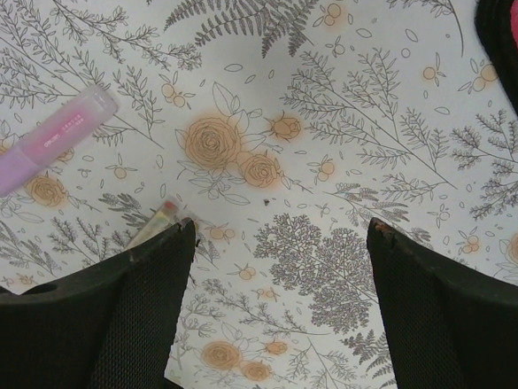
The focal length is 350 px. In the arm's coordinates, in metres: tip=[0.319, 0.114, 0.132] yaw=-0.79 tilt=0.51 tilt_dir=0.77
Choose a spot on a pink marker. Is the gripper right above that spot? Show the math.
Pink marker: at (75, 120)
Going straight down, the gripper lands at: (281, 148)
Error right in the picture ~ -0.142 m
Error up in the picture ~ 0.024 m
Picture right, in the arm's axes = (cos(yaw), sin(yaw)) = (cos(-0.79), sin(-0.79)) = (0.704, -0.710)
Picture up, in the arm's axes = (-sin(yaw), cos(yaw)) = (0.710, 0.704)
Move = error right * picture right + error up * picture up = -0.142 * (0.704, -0.710) + 0.024 * (0.710, 0.704) = (-0.083, 0.118) m
New position = tip + move = (0.319, 0.114) + (-0.083, 0.118) = (0.236, 0.232) m
Length of the move = sqrt((-0.083)**2 + 0.118**2) = 0.144 m
Lined up (within 0.02 m)? 0.144 >= 0.02, so no
